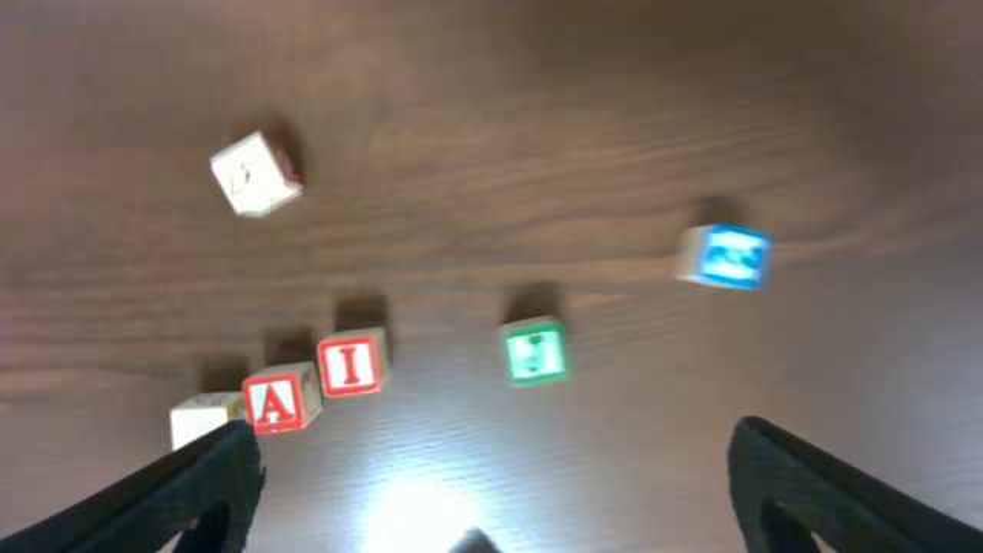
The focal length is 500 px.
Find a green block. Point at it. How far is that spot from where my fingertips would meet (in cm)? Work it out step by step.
Where the fingertips would meet: at (485, 457), depth ≈ 9.5 cm
Green block: at (533, 340), depth ≈ 26.6 cm
Ahead = object depth − fingertip depth = 26.6 − 9.5 = 17.1 cm
Right of the fingertips ≈ 2.5 cm
Down from the fingertips ≈ 0.0 cm
Total distance = √(ahead² + right² + down²) = √(17.1² + 2.5² + 0.0²) = 17.3 cm
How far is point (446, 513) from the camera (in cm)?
29.9
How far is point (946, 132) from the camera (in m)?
0.291
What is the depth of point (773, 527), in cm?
7.9
